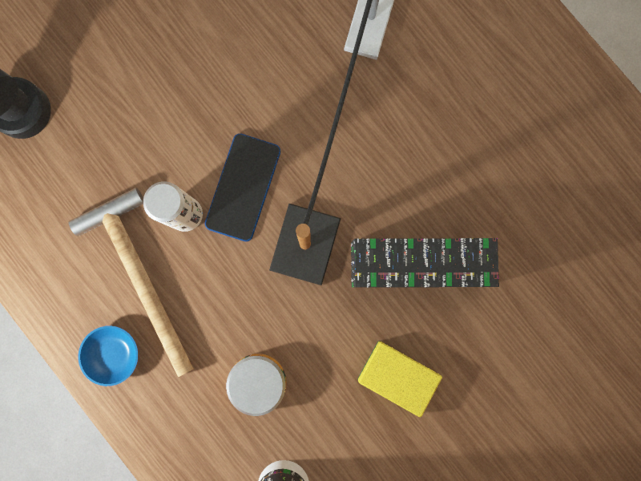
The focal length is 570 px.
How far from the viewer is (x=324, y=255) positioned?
0.853 meters

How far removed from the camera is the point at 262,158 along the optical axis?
870mm

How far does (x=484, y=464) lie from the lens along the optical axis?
0.846m

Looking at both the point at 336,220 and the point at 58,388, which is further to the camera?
the point at 58,388

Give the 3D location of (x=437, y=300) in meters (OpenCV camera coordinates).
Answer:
(0.177, 0.090, 0.865)

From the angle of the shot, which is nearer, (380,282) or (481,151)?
(380,282)

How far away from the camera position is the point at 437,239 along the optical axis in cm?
79.8

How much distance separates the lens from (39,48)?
0.888 meters

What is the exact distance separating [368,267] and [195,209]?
0.260m

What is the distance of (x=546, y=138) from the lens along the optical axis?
34.94 inches

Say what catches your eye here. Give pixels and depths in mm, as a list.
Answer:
- hammer (135,269): 837 mm
- bowl (107,356): 847 mm
- box (425,262): 795 mm
- phone (243,187): 866 mm

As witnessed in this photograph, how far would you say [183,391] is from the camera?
2.783ft

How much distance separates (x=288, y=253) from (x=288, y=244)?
13 mm

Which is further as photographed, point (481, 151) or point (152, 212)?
point (481, 151)

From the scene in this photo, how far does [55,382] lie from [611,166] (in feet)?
4.808

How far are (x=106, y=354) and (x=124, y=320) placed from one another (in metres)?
0.056

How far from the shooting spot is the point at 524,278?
2.852 feet

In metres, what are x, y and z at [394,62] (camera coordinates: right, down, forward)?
(0.116, -0.278, 0.894)
